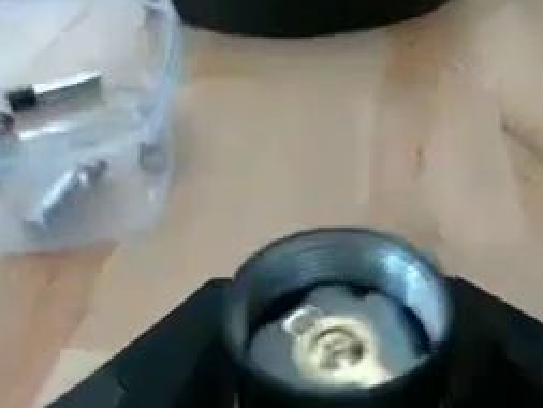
[request] the depth at the surface at (33, 211)?
A. 241 mm
B. 431 mm
[reply] A
[request] Need depth of the surface at (262, 400) from the camera.
A. 255 mm
B. 81 mm
C. 144 mm
D. 46 mm
[reply] B
[request] Distance of the surface at (262, 400) relative to the surface at (162, 256)?
A. 34 mm
B. 153 mm
C. 16 mm
D. 72 mm
[reply] B
[request] Estimate the camera's range to the surface at (138, 273).
A. 1025 mm
B. 224 mm
C. 479 mm
[reply] B
[request] Which one is farther, camera-wise: the surface at (162, 256) or the surface at (518, 102)?
A. the surface at (162, 256)
B. the surface at (518, 102)
[reply] B
